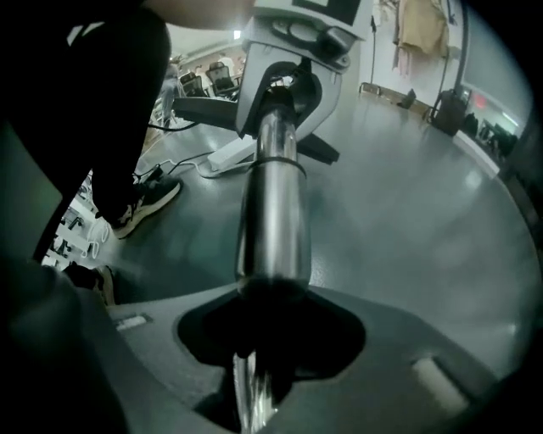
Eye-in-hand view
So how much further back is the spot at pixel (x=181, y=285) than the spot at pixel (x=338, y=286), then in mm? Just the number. 33
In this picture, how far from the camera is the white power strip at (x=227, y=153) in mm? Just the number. 344
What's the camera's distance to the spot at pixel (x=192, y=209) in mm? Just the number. 295
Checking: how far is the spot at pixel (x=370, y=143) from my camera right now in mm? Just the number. 339
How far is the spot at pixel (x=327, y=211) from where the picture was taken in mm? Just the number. 233
